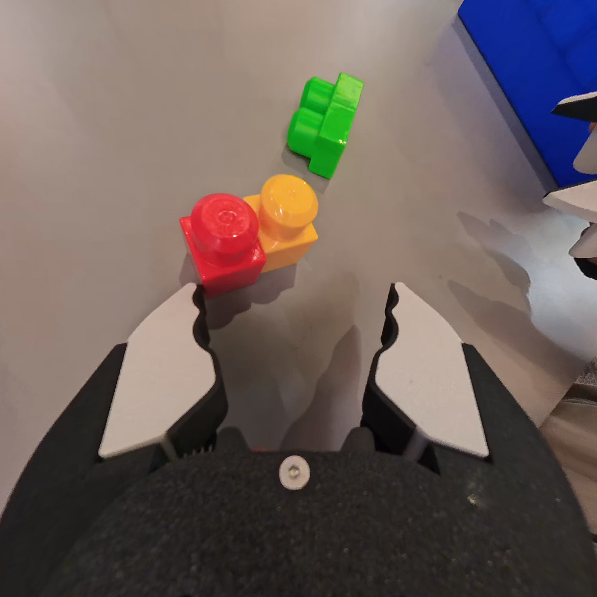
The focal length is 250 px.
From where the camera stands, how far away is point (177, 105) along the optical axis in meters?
0.166

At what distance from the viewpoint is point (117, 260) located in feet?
0.441

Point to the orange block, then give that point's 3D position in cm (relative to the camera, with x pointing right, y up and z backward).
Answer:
[286,223], at (-0.5, 3.3, -11.0)

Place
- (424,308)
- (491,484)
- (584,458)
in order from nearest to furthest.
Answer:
(491,484), (424,308), (584,458)

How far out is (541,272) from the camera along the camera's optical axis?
248 mm

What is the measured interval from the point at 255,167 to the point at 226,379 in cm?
14.1

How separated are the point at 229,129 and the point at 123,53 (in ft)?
0.255

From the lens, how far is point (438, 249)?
0.693 feet

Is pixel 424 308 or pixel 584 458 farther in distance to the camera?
pixel 584 458

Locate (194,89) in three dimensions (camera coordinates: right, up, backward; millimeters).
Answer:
(-72, 144, -173)

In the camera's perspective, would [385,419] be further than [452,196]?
No

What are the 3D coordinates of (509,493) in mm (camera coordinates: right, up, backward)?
(42, -38, -49)

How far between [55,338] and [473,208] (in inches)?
12.71

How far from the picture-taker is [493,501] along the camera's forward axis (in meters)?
0.048

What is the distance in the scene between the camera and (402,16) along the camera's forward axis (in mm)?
273

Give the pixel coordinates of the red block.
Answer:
(223,245)

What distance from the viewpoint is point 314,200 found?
4.48 inches

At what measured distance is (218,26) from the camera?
0.626ft
